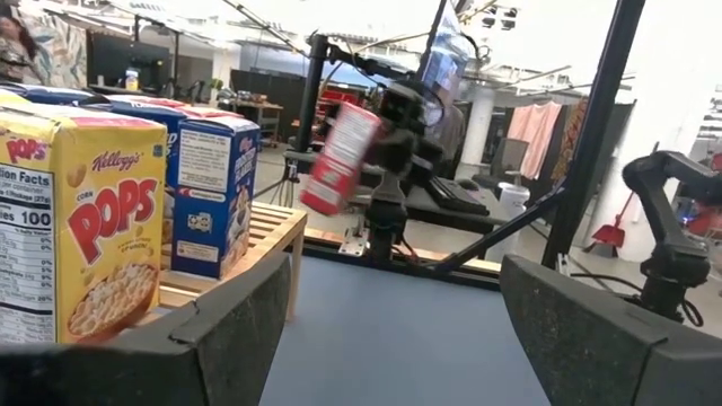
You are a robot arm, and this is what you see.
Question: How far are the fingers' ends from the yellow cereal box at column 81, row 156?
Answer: About 15.2 cm.

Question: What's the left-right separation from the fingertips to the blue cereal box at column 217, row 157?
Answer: Left by 11.8 cm.

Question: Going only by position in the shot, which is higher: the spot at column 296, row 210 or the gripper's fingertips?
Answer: The spot at column 296, row 210.

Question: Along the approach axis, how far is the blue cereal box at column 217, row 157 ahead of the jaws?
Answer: About 16.5 cm.

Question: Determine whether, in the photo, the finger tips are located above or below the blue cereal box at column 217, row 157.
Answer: Below.

